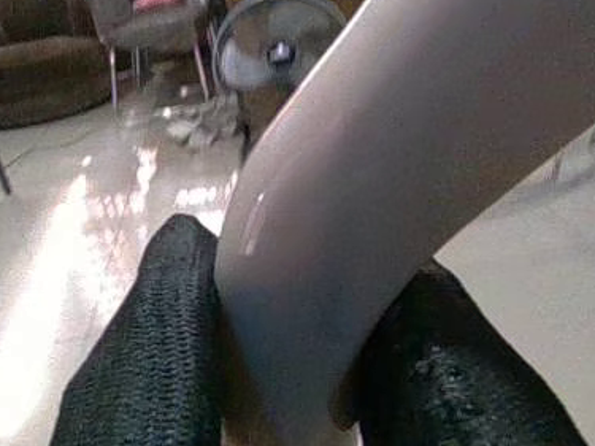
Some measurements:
In this picture, how far from the camera is pixel (261, 411)? Answer in m.
I'd estimate 0.081 m.

Range to pixel (394, 278)? Answer in m.
About 0.071 m from the camera.

Distance of pixel (246, 288) from the lens? Answer in m.
0.073 m, roughly.

Looking at this photo, what's the depth of pixel (94, 357)? Answer in m.
About 0.066 m.

